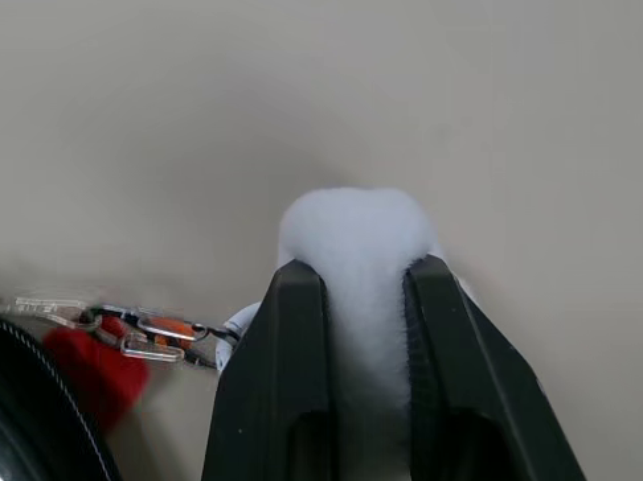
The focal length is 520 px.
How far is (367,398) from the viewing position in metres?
0.073

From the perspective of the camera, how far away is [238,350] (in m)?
0.067

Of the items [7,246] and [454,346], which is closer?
[454,346]

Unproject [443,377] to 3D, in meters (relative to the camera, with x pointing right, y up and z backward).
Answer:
(0.015, -0.016, -0.063)

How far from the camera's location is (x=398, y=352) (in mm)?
74

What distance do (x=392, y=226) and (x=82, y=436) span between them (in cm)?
7.2

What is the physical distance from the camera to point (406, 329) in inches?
2.93

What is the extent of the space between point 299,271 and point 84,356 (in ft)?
0.198

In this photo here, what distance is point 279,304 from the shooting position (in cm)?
7.0

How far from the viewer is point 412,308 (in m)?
0.073

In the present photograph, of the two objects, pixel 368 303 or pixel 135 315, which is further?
pixel 135 315

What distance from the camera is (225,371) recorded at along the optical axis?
66 mm

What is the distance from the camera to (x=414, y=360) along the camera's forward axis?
2.77 inches

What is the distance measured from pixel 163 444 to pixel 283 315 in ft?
0.197

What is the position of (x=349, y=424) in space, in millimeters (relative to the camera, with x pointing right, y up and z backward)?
(4, -25, -73)

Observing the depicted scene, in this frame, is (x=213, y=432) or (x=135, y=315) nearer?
(x=213, y=432)
